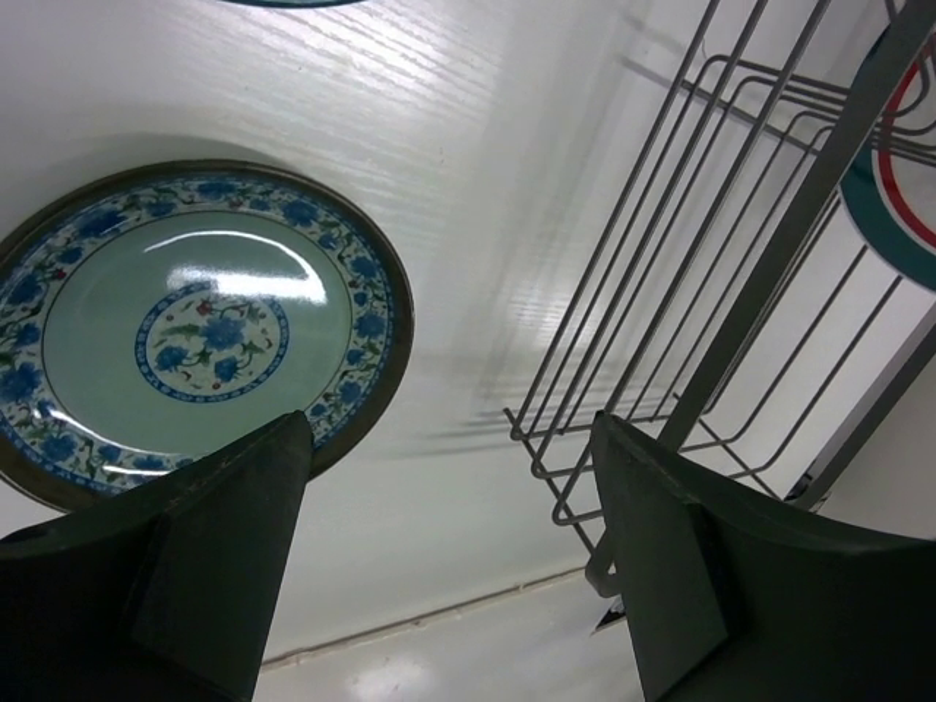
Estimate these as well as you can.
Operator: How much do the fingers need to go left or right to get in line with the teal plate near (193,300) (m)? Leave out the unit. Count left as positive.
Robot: 0.091
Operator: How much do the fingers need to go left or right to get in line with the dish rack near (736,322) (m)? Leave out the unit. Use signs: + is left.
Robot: -0.099
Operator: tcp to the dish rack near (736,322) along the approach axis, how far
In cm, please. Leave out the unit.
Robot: 5.3
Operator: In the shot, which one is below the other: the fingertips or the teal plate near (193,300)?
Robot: the fingertips
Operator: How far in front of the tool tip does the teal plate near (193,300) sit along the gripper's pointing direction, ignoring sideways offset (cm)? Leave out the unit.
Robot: 6.1
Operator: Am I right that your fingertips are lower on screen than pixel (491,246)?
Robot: yes
